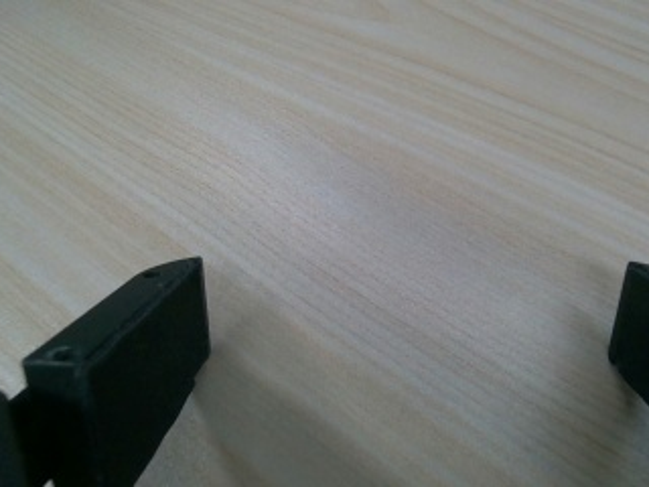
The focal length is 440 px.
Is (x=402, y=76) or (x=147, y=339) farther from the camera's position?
(x=402, y=76)

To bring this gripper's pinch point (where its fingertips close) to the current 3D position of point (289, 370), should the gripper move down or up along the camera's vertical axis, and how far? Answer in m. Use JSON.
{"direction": "down", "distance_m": 0.022}

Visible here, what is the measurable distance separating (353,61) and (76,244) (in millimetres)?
97

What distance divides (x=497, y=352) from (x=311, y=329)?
1.69 inches

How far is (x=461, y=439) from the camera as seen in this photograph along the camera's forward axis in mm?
89

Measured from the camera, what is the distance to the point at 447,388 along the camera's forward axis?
3.69 inches

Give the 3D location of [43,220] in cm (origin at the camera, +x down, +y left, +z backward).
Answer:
(-0.6, 7.3, -12.2)

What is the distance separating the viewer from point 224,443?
0.094 metres

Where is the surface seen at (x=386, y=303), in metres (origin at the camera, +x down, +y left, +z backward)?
(0.014, -0.015, -0.104)

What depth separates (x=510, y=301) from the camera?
10.2 cm

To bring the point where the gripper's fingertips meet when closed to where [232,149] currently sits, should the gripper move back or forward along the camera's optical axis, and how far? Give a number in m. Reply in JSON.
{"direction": "forward", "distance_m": 0.018}

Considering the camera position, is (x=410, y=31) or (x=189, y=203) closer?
(x=189, y=203)

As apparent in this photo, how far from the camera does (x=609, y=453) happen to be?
0.280ft

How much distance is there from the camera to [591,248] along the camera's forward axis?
0.106 m

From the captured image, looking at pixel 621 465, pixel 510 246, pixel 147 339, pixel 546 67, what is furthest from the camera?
pixel 546 67

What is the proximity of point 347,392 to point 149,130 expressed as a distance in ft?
0.311

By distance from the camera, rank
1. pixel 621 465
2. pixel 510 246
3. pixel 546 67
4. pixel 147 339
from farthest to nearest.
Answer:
pixel 546 67 → pixel 510 246 → pixel 621 465 → pixel 147 339

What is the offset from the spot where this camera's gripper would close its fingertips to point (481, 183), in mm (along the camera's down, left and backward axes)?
(-23, -24, -6)

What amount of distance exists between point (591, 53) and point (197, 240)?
13.7cm

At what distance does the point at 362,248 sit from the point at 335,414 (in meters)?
0.040

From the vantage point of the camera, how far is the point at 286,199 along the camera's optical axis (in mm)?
120

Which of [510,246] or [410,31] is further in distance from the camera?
[410,31]

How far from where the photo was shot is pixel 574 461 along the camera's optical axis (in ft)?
0.279

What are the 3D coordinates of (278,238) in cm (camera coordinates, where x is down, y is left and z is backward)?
(-0.1, 1.1, -11.4)

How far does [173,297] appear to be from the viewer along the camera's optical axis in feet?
0.228

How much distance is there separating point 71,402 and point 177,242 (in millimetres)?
68

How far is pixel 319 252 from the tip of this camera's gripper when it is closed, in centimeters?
2.1
